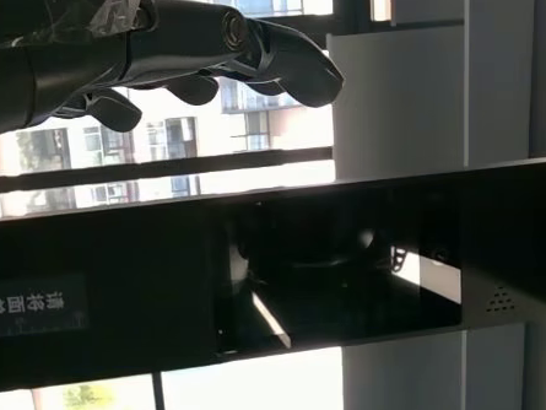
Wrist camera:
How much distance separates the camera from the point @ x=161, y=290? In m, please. Approx. 0.47 metres
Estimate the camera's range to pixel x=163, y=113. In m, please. Approx. 2.74 metres
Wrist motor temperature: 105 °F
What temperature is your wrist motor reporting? 105 °F
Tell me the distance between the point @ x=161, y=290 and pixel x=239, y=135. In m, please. Approx. 2.41 metres
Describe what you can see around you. A black robotic hand reaches in from the upper left, in front of bright windows with buildings outside. A long black panel with a glossy, reflective section and some pale Chinese characters runs across the middle. Plain grey surfaces fill much of the right side.
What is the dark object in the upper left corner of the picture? It is a black robotic hand with its fingers pointing to the right.
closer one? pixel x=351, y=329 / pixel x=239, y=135 Pixel x=351, y=329
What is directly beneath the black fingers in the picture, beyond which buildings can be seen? A window
